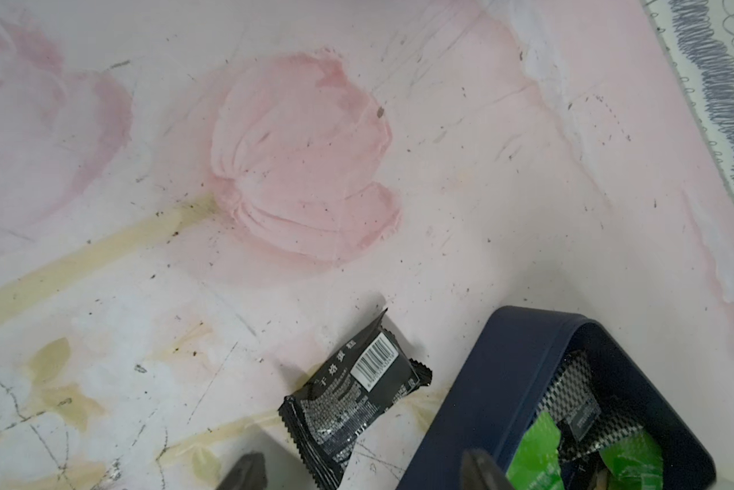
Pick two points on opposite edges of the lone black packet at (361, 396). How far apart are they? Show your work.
Actual span ≈ 7.0 cm
Edge pixels: (300, 454), (405, 355)
Span in the image = √((405 - 300)² + (454 - 355)²) = 144 px
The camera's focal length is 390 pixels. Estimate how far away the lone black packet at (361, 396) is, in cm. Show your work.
Depth = focal length · actual span / span in the image = 390 · 7.0 / 144 = 19.0 cm
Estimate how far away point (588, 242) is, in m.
0.306
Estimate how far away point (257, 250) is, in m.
0.199
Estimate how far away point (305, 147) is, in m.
0.211
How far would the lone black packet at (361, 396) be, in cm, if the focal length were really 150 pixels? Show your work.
Depth = focal length · actual span / span in the image = 150 · 7.0 / 144 = 7.3 cm
